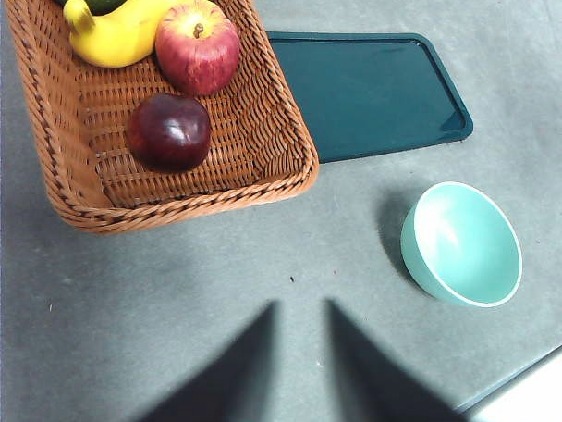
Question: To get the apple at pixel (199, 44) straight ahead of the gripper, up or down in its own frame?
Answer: up

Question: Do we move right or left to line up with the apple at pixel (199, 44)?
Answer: left

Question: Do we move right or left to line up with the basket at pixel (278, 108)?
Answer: left

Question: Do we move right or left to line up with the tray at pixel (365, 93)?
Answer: right

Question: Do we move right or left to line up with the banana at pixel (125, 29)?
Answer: left

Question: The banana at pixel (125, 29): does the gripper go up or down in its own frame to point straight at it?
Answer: up

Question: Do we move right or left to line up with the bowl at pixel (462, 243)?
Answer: right

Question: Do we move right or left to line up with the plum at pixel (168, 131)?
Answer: left

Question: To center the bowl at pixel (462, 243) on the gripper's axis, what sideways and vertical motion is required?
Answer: 17.2 cm to the right and 12.3 cm down

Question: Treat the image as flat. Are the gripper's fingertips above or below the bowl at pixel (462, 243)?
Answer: below

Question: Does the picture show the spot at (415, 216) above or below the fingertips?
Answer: above

